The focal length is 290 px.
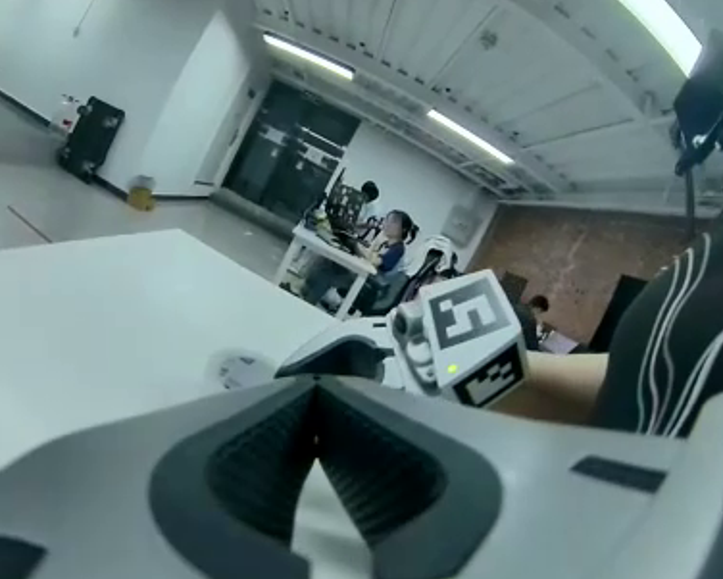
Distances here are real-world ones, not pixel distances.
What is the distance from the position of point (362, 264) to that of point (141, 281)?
135.0cm

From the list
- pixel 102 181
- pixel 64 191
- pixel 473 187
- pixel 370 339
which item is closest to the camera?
pixel 370 339

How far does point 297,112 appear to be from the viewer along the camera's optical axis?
3.451 metres

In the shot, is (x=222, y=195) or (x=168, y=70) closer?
(x=168, y=70)

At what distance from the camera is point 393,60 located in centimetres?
244.7

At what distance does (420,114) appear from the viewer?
10.538 feet

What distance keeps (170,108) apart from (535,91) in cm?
328.3

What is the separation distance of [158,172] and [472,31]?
3.157 meters

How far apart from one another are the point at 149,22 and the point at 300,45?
159.7 centimetres

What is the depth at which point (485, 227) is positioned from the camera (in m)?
4.110

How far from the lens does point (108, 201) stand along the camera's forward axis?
6.317ft

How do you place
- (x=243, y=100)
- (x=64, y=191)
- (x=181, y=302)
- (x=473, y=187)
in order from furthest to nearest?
(x=473, y=187)
(x=243, y=100)
(x=64, y=191)
(x=181, y=302)

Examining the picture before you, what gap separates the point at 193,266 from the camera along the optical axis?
51.3 centimetres

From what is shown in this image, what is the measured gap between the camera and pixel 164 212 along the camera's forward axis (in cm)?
247.7

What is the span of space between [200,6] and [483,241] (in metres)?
4.618

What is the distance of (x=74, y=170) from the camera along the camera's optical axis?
1.806 m

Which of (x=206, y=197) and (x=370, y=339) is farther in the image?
(x=206, y=197)

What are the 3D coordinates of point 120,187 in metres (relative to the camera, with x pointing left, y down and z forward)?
(2.287, -0.898, 2.071)

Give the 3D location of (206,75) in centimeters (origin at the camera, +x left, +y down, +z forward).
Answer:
(155.6, -216.3, 218.9)

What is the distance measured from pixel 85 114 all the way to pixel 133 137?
0.610 metres

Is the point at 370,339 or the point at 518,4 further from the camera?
the point at 518,4

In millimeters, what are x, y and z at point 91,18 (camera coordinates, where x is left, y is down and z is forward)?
(2819, -2783, 1405)

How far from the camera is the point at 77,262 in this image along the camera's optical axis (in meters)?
0.298
